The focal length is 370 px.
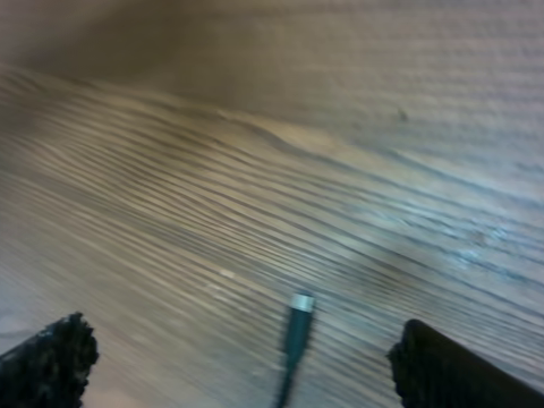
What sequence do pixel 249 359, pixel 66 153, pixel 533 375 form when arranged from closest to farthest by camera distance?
pixel 533 375
pixel 249 359
pixel 66 153

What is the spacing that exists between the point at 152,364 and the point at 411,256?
141 mm

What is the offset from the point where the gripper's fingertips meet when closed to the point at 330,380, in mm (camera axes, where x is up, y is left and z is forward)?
(-43, -32, 69)

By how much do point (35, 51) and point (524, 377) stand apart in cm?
36.1

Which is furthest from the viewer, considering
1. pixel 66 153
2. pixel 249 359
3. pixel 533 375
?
pixel 66 153

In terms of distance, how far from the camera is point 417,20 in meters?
0.186

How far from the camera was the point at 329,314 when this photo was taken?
16.9 cm

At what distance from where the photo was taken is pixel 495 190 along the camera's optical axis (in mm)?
159

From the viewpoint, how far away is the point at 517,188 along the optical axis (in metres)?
0.157

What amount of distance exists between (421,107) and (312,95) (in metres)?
0.053

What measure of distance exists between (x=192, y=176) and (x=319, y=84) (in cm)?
8.5

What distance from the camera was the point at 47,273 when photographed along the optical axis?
0.226 m

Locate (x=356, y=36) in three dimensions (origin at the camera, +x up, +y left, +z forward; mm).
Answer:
(87, -44, 194)

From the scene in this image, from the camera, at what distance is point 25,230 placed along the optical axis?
240 millimetres

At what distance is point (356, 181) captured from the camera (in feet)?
0.584

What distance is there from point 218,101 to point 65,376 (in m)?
0.165

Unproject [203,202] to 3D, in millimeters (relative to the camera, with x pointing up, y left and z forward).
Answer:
(1, 38, 202)

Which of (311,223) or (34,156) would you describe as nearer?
(311,223)

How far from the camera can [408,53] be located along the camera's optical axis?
7.22 inches

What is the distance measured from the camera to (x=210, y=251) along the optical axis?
19.4 cm

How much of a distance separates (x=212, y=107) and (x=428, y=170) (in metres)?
0.121

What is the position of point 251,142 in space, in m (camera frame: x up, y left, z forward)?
(0.034, 0.012, 0.200)

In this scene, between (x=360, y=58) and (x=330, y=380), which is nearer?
(x=330, y=380)

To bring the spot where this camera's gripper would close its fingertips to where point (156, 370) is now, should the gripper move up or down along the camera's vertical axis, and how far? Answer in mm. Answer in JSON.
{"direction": "down", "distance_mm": 53}

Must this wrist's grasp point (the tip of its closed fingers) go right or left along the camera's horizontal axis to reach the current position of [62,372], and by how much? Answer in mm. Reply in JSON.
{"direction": "left", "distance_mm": 42}

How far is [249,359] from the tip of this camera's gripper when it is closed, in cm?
9.1
